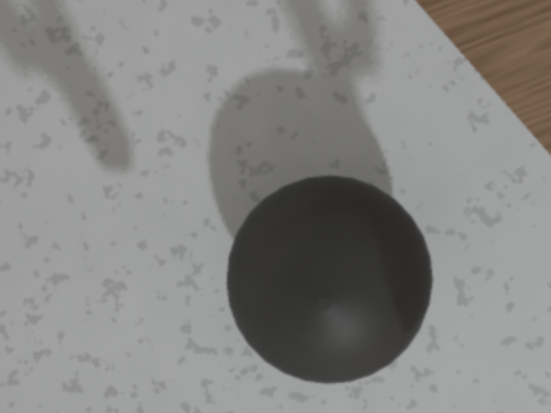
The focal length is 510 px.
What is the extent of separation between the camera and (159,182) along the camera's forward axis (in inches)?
8.41

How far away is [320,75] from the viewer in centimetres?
20.1

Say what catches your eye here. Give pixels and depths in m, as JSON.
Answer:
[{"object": "ball", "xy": [329, 280], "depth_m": 0.138}]

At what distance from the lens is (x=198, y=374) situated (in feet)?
0.715

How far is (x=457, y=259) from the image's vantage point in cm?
19.9

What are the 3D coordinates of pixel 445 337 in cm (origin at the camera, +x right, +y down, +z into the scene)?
(6.9, 5.3, 20.2)

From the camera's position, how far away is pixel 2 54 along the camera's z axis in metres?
0.219

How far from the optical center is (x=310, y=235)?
143mm

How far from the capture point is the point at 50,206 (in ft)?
0.726

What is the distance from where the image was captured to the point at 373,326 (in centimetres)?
14.1
